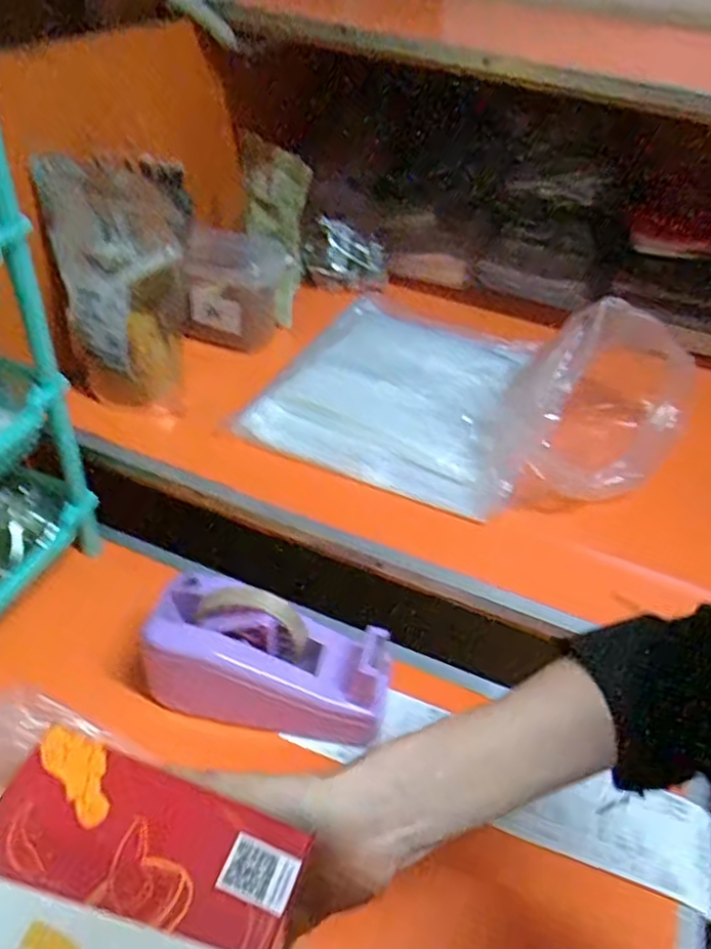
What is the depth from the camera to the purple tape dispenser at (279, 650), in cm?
56.8
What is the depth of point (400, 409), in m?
0.753
